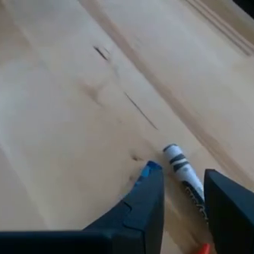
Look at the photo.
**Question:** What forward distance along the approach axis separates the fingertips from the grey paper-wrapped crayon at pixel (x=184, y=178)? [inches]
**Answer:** 0.5 inches

